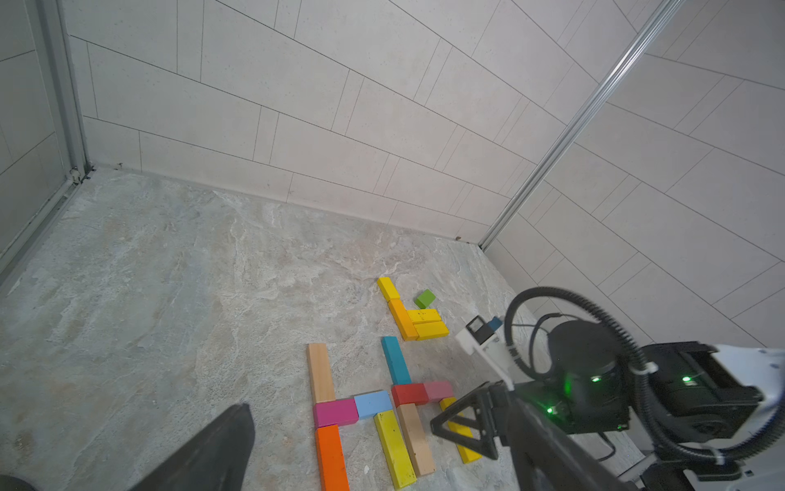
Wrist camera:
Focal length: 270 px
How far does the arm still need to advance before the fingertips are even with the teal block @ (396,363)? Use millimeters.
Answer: 290 mm
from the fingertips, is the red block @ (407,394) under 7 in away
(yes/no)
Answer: no
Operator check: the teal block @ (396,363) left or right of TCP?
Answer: right
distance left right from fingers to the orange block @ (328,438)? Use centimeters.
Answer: left: 6.6 cm
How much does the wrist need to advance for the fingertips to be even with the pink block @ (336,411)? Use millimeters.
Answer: 183 mm
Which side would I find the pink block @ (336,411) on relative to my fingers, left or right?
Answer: left
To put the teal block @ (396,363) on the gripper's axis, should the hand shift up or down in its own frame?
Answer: down
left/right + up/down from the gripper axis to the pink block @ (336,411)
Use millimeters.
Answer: left: 61 mm / down: 257 mm
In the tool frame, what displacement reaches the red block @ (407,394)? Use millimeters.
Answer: right: 43 mm / down: 302 mm / forward: 244 mm
